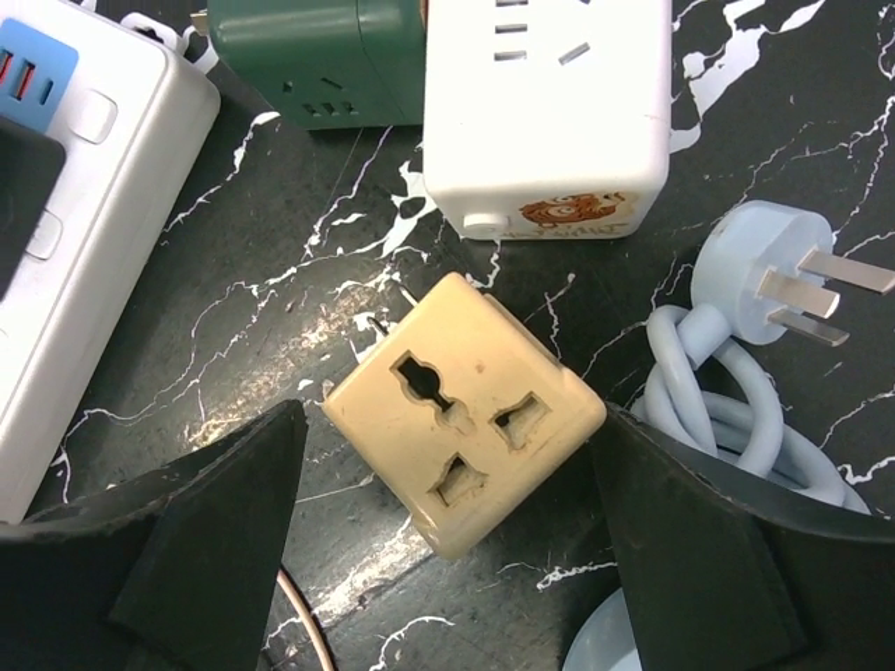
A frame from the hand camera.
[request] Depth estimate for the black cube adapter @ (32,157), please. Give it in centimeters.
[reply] 16.5 centimeters
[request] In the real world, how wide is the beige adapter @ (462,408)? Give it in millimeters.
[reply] 44 millimeters
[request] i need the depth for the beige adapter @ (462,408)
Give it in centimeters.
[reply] 11.4 centimeters
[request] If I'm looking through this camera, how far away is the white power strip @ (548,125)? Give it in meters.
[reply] 0.122 meters
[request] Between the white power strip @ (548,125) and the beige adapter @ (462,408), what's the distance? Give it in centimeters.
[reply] 6.6 centimeters
